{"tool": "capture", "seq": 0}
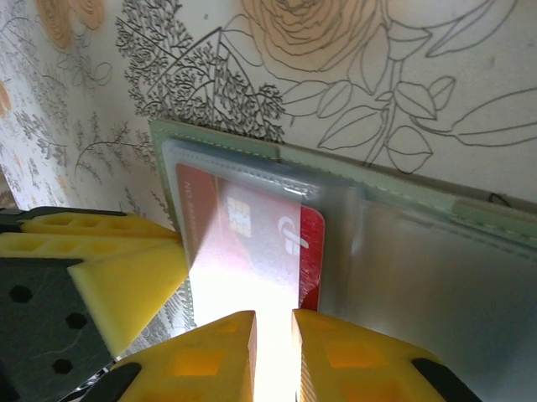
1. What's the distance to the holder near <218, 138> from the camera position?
10 centimetres
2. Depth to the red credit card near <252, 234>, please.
9 centimetres
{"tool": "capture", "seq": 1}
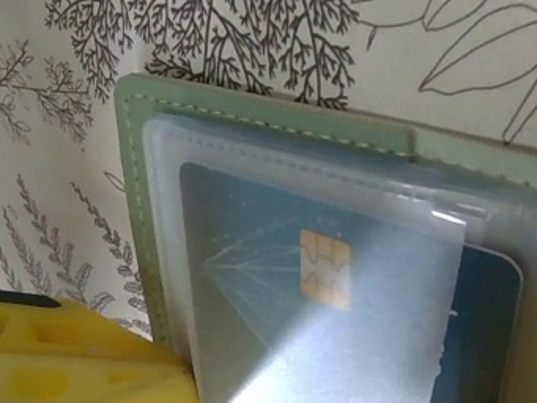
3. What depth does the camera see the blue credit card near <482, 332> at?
8 centimetres
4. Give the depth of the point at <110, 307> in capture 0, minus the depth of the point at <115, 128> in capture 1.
-2 centimetres
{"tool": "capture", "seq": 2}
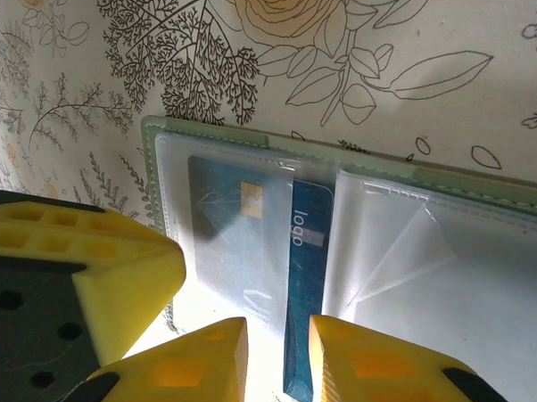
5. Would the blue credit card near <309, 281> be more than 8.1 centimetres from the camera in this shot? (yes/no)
Yes
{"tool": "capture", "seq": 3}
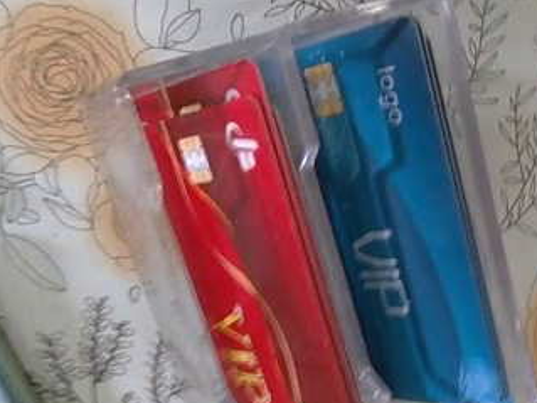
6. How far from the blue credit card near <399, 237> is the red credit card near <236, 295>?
4 centimetres
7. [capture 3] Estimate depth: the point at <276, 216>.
14 centimetres
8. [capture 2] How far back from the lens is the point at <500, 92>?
7 centimetres
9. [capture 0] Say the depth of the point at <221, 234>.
11 centimetres
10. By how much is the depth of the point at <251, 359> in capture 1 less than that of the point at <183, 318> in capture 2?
7 centimetres
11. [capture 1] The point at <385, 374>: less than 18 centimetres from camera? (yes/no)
Yes
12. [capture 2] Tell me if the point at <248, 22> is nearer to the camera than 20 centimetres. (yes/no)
Yes
